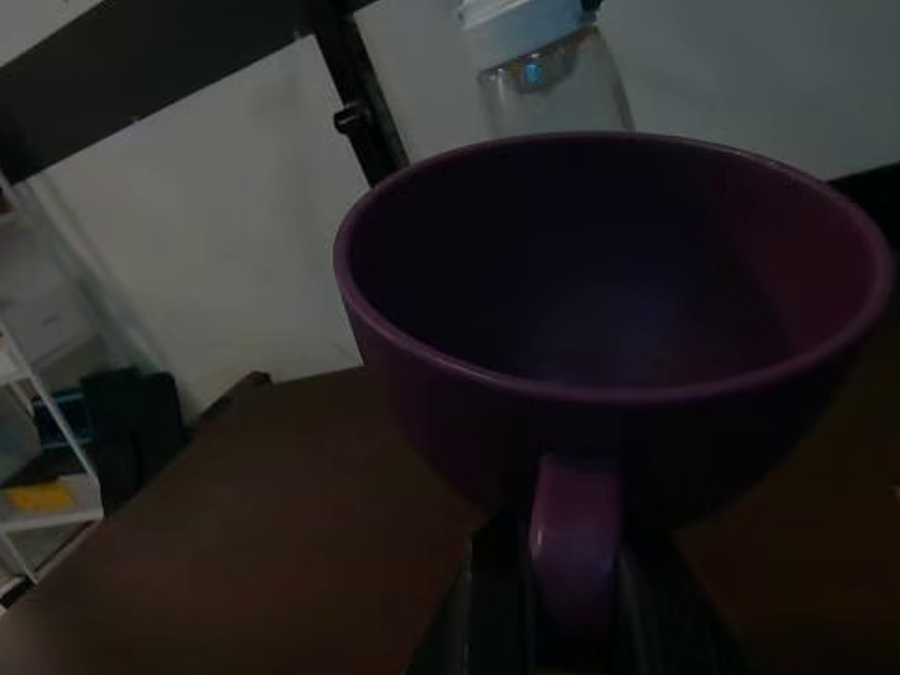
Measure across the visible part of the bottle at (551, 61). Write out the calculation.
Real size ≈ 6.6 cm
Edges: (477, 65), (611, 59)
Size in pixels = √((611 − 477)² + (65 − 59)²) = 134 px
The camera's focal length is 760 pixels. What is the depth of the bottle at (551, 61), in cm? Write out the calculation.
Depth = focal length × real size ÷ size in pixels = 760 × 6.6 ÷ 134 = 37.4 cm
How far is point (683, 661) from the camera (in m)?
0.074
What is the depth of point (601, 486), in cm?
9.2
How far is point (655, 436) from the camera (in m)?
0.091
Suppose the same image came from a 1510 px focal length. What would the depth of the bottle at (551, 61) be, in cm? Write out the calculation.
Depth = focal length × real size ÷ size in pixels = 1510 × 6.6 ÷ 134 = 74.4 cm
